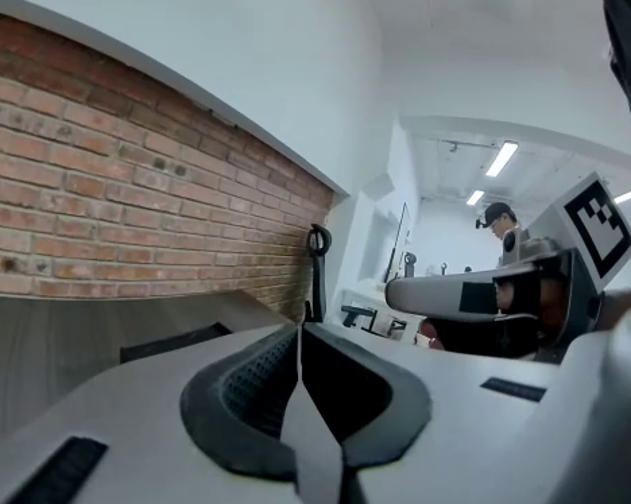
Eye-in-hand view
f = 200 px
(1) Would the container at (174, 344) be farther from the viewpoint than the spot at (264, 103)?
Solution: no
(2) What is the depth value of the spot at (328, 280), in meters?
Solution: 1.425 metres or so.
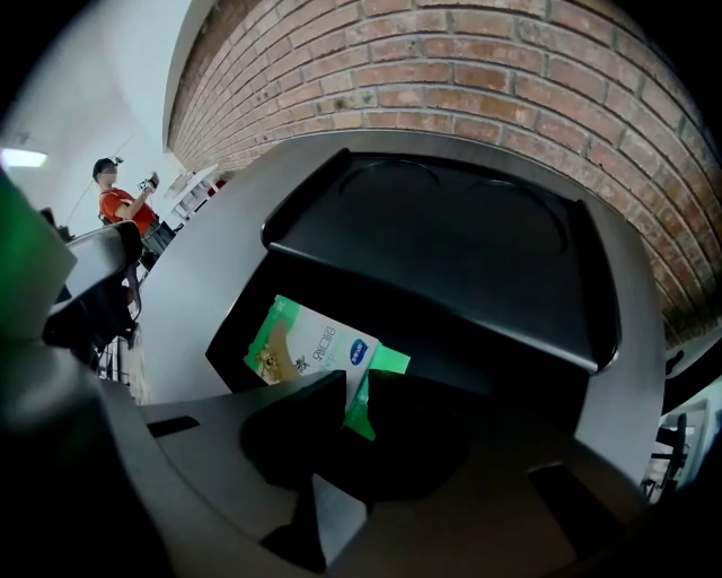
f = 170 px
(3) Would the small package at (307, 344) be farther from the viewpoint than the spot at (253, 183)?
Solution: no
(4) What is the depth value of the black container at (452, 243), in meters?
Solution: 0.090 metres or so.
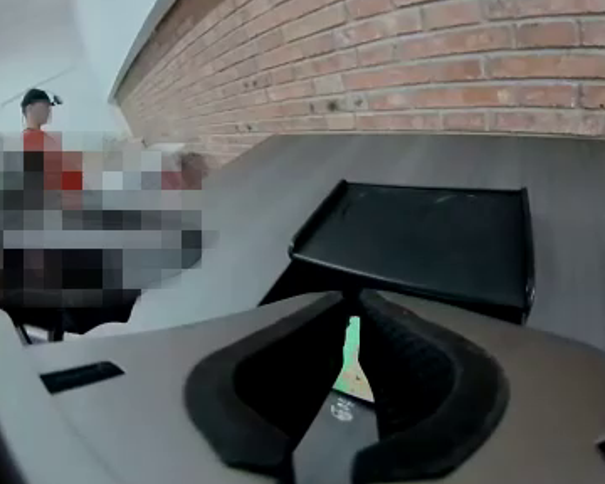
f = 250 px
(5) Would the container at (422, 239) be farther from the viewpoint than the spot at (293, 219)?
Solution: no
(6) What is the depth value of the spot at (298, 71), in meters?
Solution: 0.643 metres or so.
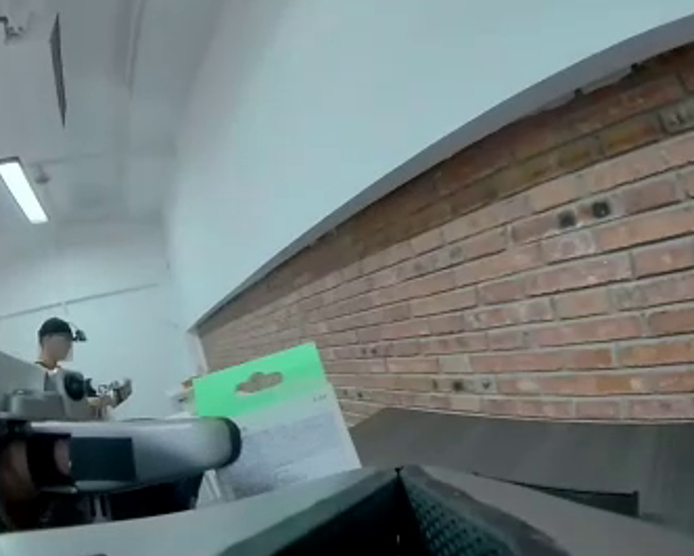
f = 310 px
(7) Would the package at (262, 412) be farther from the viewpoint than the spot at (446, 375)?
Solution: no
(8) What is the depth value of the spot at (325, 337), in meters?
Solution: 1.355 metres or so.
